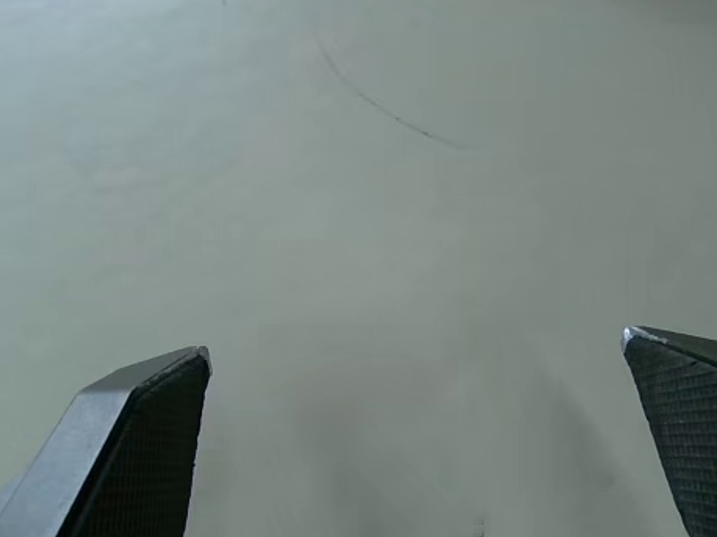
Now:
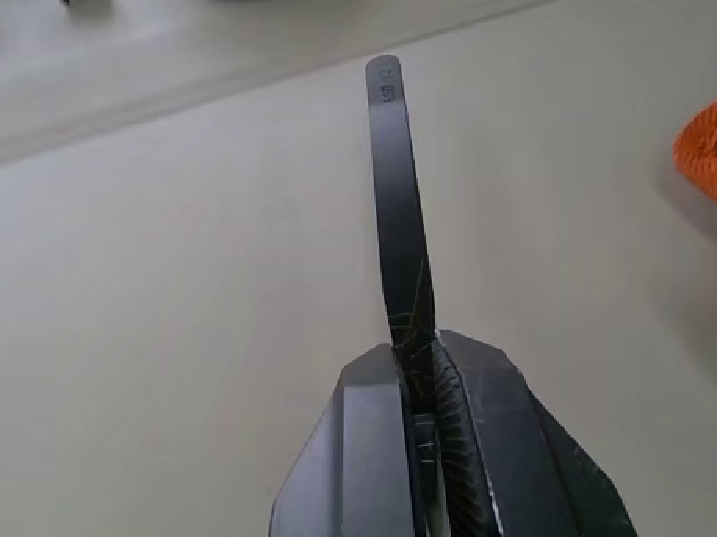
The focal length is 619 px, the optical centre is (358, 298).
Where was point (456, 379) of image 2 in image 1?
on the gripper
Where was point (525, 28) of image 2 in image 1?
out of view
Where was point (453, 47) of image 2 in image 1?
out of view
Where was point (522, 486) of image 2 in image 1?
on the gripper
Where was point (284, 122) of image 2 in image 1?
out of view
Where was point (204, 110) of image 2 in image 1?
out of view
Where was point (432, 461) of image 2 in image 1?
on the gripper
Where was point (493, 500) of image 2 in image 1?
on the gripper
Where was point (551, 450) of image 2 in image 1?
on the gripper
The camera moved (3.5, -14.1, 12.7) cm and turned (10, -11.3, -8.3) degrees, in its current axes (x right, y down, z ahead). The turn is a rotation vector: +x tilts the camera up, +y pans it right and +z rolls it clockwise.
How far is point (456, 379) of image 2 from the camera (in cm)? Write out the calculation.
Match in image 1: it moves with the camera, so can't triangulate
Estimated depth ≈ 7.9 cm
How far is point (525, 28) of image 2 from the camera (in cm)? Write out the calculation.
Match in image 1: out of view, so can't triangulate
Estimated depth ≈ 18.9 cm
